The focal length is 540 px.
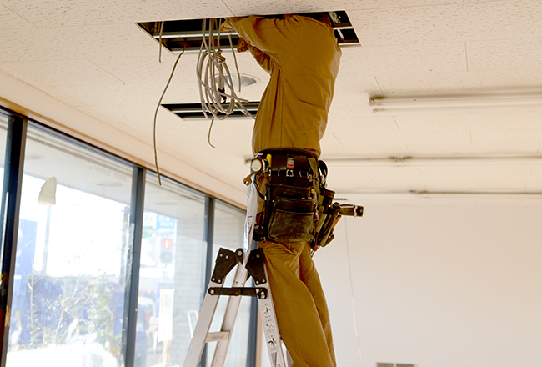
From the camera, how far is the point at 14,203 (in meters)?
2.99

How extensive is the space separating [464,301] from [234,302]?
5.19 metres

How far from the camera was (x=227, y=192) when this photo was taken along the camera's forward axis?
6027 mm

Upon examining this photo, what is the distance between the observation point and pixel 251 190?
1.73 meters

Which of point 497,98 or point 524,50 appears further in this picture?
point 497,98

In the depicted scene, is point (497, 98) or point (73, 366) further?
point (73, 366)

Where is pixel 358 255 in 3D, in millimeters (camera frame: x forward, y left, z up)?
(6723, -1092, -895)

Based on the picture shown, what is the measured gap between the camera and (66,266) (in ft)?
11.3

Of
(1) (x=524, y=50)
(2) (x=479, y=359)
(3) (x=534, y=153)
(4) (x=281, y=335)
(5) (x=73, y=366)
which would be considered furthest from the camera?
(2) (x=479, y=359)

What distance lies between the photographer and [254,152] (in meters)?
1.79

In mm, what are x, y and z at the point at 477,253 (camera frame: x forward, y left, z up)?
(6340, -2416, -815)

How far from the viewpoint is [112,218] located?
13.0 feet

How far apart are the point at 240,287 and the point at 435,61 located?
1.57m

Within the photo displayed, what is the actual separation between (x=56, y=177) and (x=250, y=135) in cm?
136

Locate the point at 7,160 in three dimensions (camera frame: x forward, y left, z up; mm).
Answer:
(3000, 1462, 127)

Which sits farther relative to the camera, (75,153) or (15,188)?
(75,153)

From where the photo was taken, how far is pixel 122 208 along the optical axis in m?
4.10

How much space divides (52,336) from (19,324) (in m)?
0.31

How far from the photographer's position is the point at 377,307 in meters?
6.50

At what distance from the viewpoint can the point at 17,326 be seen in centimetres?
303

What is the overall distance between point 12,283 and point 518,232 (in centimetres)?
542

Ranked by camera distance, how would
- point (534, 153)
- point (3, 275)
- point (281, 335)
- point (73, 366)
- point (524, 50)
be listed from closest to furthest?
point (281, 335), point (524, 50), point (3, 275), point (73, 366), point (534, 153)

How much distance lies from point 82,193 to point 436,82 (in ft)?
7.71
